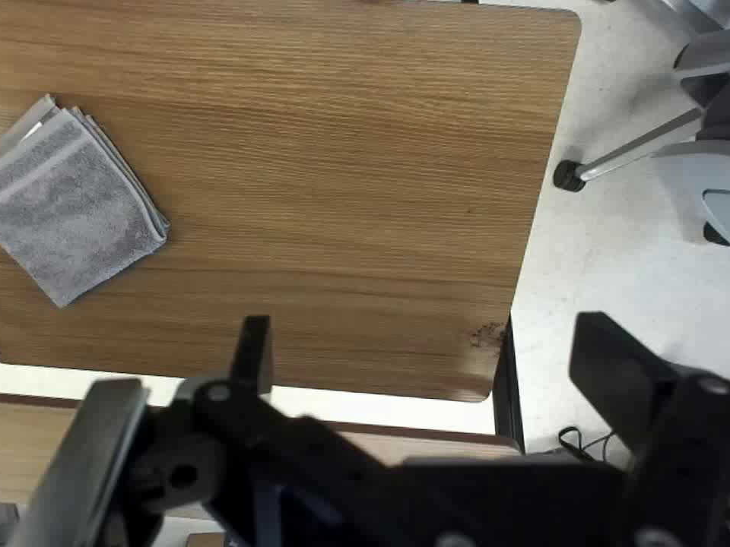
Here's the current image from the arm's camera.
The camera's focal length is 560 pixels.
1. Point to a grey towel.
<65, 209>
2. What's the range from the camera to pixel <632, 147>, in inches?
45.2 in
3. Give me the range from the camera to the brown table at <337, 167>. (in inches)
22.2 in
4. How far does the camera sit from pixel <540, 238>, in inches?
55.3 in
